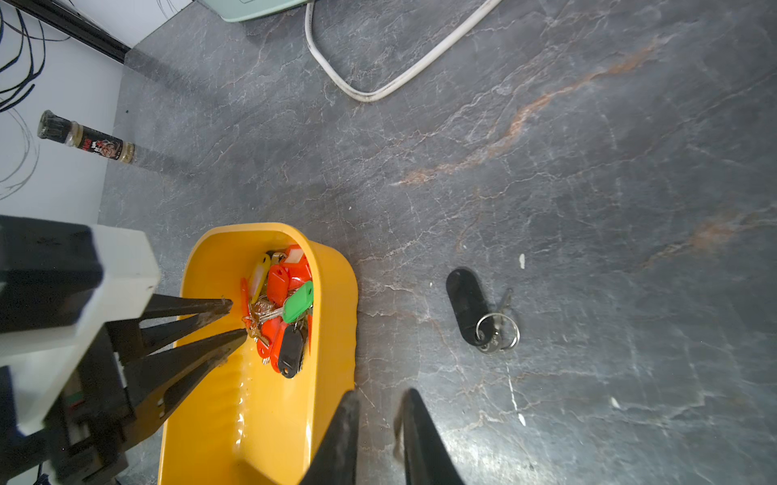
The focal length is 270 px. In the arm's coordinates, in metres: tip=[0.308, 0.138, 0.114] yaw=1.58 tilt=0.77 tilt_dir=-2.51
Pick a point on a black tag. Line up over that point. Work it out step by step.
Black tag: pixel (469, 311)
Spot straight below the gripper: (459, 341)
Gap right in the image ~ 0.008 m
Gap up in the image ~ 0.020 m
Image right, in the arm's axes = (cos(yaw), sin(yaw)) = (cos(1.58), sin(1.58)) = (-0.009, 1.000)
Image up, in the arm's axes = (-sin(yaw), cos(yaw)) = (-1.000, -0.009)
Move = gap right * image right + gap up * image up = 0.008 * (-0.009, 1.000) + 0.020 * (-1.000, -0.009) = (-0.020, 0.008) m
Target = tip + move = (0.308, 0.138) + (-0.020, 0.008) = (0.288, 0.146) m
Distance to move = sqrt((-0.020)**2 + 0.008**2) = 0.022 m
Lined up before moving (within 0.02 m)? 0.022 >= 0.02, so no
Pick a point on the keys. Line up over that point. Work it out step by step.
Keys: pixel (286, 311)
Spot straight below the gripper: (459, 341)
Gap right in the image ~ -0.147 m
Gap up in the image ~ 0.012 m
Image right, in the arm's axes = (cos(yaw), sin(yaw)) = (cos(1.58), sin(1.58)) = (-0.009, 1.000)
Image up, in the arm's axes = (-sin(yaw), cos(yaw)) = (-1.000, -0.009)
Move = gap right * image right + gap up * image up = -0.147 * (-0.009, 1.000) + 0.012 * (-1.000, -0.009) = (-0.011, -0.147) m
Target = tip + move = (0.308, 0.138) + (-0.011, -0.147) = (0.297, -0.009) m
Distance to move = sqrt((-0.011)**2 + (-0.147)**2) = 0.147 m
Lined up before moving (within 0.02 m)? 0.147 >= 0.02, so no
